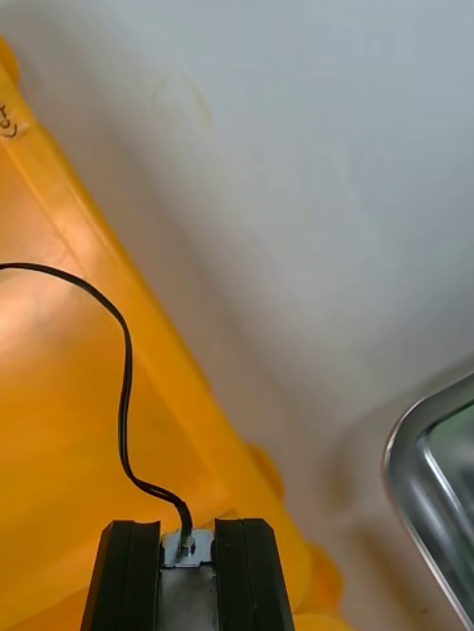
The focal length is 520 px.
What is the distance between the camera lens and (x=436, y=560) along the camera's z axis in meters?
0.247

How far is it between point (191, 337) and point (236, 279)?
0.037 meters

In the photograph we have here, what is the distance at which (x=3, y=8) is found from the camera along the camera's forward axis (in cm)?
23.6

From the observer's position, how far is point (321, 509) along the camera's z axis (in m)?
0.277

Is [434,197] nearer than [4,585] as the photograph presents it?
Yes

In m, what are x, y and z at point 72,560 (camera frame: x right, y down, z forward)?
(-0.091, 0.135, 0.281)

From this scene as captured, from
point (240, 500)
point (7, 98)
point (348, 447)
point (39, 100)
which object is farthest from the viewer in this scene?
point (348, 447)

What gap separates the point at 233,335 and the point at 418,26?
6.64 inches

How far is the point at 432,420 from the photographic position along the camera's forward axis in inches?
9.31

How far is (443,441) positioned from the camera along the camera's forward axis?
26.8cm

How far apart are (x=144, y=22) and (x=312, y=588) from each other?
0.909ft

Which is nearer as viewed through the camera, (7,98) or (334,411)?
(7,98)

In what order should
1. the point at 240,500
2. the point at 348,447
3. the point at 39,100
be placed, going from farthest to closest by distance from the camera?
1. the point at 348,447
2. the point at 39,100
3. the point at 240,500

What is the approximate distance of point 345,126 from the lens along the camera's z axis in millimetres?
245

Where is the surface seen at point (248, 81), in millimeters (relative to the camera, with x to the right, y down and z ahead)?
(5, -112, 242)

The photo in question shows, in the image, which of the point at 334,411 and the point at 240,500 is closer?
the point at 240,500

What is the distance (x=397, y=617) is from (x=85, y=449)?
0.620 ft

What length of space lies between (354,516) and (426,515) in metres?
0.040

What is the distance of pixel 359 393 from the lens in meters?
0.267

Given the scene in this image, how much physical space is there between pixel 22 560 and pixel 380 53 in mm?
322

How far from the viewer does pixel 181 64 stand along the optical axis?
0.240 metres

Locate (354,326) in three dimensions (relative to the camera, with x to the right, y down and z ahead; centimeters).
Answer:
(5.8, 0.5, 26.2)

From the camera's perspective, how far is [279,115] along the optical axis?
0.245 m
